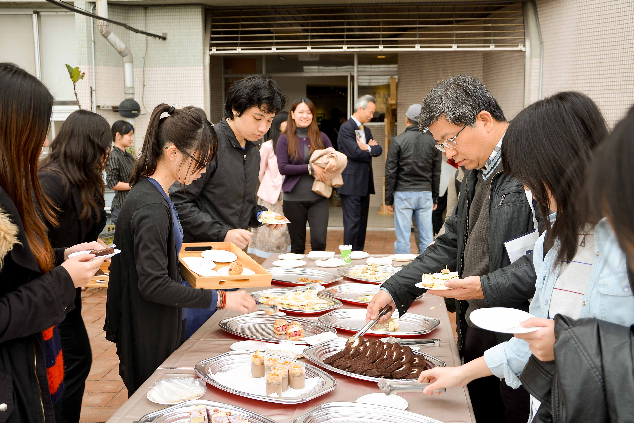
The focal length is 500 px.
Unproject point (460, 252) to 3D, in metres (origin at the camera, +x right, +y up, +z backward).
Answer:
(0.66, -0.19, -2.28)

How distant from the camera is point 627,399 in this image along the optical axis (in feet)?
3.17

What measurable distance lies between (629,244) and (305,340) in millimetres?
1457

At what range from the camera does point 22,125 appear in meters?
1.45

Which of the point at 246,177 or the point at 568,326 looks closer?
the point at 568,326

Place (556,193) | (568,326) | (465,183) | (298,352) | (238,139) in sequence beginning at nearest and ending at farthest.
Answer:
(568,326), (556,193), (298,352), (465,183), (238,139)

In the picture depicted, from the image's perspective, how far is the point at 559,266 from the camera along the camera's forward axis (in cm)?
132

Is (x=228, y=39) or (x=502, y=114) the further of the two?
(x=228, y=39)

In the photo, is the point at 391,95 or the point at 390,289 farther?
the point at 391,95

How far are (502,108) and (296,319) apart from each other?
7.47 metres

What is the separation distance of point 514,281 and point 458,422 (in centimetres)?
59

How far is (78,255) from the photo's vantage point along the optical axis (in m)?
1.58

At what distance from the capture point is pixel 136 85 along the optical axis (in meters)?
8.13

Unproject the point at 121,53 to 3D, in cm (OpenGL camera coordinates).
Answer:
(-304, 245, -778)

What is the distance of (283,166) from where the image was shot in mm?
5195

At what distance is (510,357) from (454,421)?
9.7 inches

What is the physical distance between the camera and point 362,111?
5.93 m

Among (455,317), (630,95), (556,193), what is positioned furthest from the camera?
(630,95)

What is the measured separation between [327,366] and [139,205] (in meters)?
0.95

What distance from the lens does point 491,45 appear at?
765 centimetres

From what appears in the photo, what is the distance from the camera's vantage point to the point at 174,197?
8.84 feet

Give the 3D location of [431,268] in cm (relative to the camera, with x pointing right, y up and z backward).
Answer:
(57, -28, -246)

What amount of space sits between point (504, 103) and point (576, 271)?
25.0 feet
